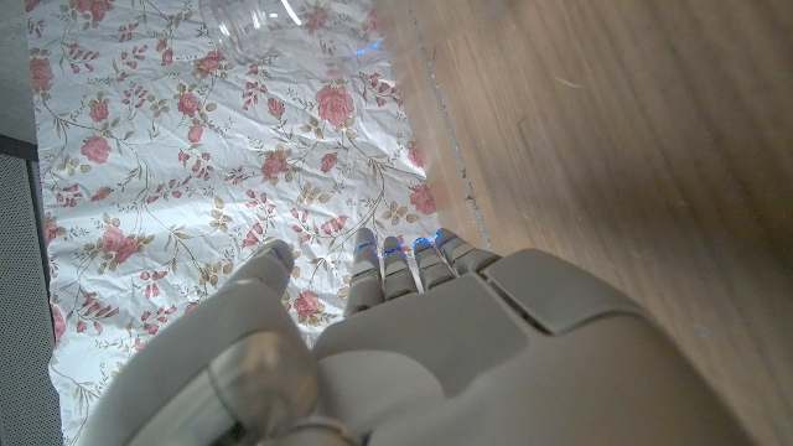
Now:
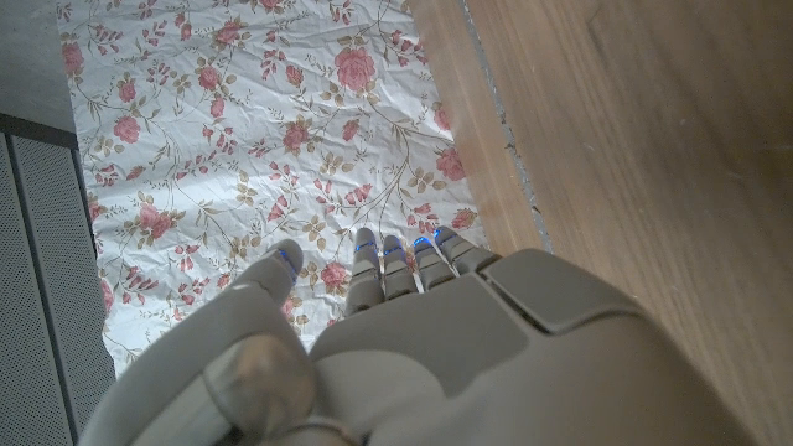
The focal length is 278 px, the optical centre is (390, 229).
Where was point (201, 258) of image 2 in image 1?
[168, 284]
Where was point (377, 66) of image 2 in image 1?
[356, 104]
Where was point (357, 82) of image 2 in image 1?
[337, 118]
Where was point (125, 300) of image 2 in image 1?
[80, 329]
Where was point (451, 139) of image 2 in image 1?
[424, 175]
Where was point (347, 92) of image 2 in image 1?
[327, 126]
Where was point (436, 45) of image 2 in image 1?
[410, 90]
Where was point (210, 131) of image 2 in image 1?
[186, 156]
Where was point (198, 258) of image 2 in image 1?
[165, 284]
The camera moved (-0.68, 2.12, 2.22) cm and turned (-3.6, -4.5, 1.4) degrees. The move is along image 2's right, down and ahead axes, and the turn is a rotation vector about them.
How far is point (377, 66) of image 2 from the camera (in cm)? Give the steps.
In image 1: (356, 104)
Lens distortion: small, but non-square pixels can throw off triangulation
Estimated depth ≈ 55.8 cm
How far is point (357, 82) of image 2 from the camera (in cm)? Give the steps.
In image 1: (337, 118)
Lens distortion: small, but non-square pixels can throw off triangulation
Estimated depth ≈ 56.6 cm
